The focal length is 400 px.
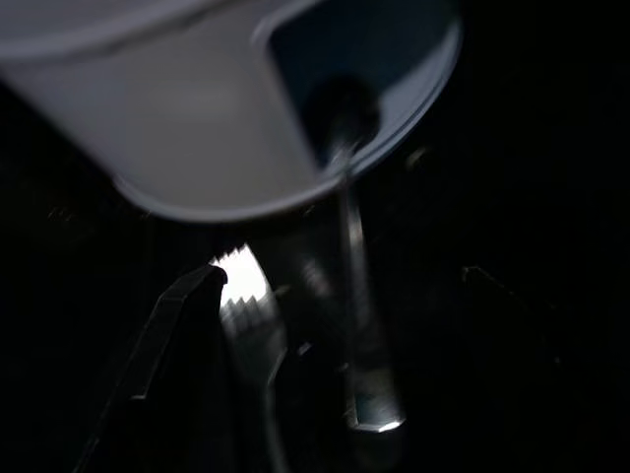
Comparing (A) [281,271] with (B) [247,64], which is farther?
(A) [281,271]

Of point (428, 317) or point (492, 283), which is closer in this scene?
point (492, 283)

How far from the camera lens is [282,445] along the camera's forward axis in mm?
150

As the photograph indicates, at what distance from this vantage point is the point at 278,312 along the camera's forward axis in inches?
7.16

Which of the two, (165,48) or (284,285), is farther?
(284,285)

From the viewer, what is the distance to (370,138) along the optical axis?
20.2cm

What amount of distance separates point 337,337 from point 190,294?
9.4 cm

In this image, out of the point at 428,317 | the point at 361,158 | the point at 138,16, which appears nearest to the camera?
the point at 138,16

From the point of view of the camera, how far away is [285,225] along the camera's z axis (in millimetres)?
208

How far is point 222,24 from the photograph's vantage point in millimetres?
121

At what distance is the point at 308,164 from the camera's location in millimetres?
185

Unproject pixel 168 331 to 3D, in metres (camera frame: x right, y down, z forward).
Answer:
(-0.028, 0.018, 0.074)

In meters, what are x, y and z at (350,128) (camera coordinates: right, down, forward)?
(0.017, -0.054, 0.204)

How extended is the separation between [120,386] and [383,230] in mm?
143

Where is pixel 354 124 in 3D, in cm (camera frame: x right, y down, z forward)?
(1.9, -5.6, 20.5)

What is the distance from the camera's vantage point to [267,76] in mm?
140

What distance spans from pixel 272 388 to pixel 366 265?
0.219ft

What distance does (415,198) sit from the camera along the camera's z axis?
0.194 meters

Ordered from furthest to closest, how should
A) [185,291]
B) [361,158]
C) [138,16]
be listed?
[361,158] → [138,16] → [185,291]

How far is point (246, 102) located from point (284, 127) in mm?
20

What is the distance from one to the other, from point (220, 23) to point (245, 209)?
97 millimetres

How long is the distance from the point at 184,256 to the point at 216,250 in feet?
0.064

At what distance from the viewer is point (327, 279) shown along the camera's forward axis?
184 mm
